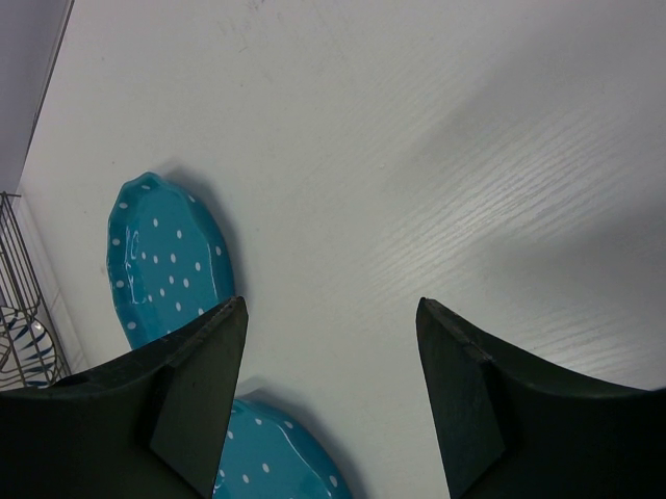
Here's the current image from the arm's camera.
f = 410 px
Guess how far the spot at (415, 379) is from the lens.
Approx. 237 mm
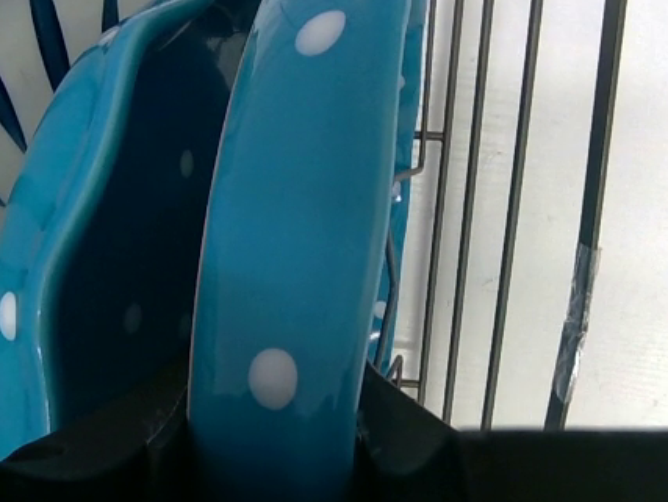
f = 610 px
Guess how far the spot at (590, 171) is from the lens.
Approx. 166 mm
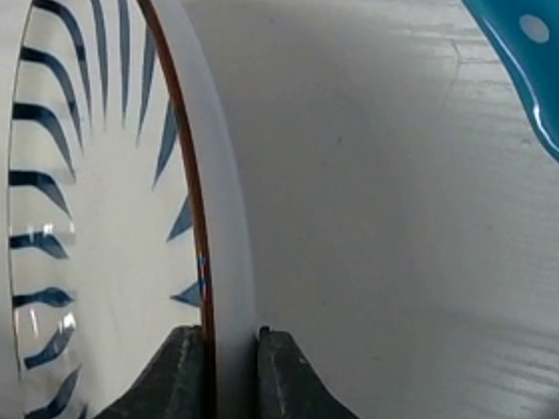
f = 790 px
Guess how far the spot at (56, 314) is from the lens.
Approx. 255 mm
